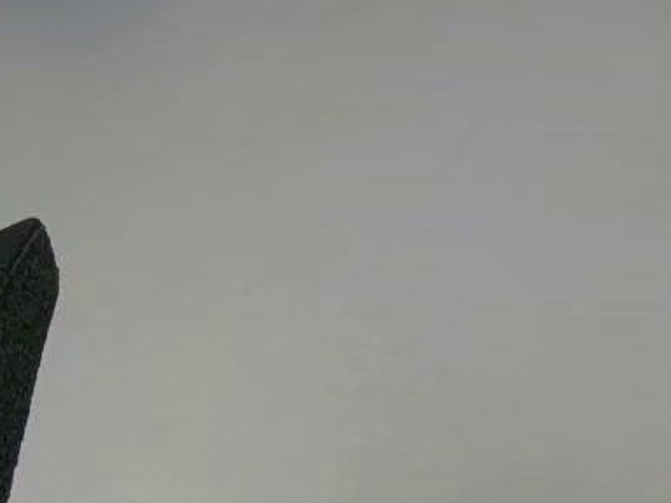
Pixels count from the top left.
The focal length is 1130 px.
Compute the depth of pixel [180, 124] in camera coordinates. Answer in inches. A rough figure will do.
Approx. 16 inches
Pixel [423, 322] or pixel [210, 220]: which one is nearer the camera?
Pixel [423, 322]
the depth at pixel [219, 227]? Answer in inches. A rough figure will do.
Approx. 14 inches
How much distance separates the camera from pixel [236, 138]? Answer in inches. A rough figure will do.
Approx. 15 inches
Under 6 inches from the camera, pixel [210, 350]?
Nope
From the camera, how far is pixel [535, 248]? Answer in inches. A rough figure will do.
Approx. 13 inches
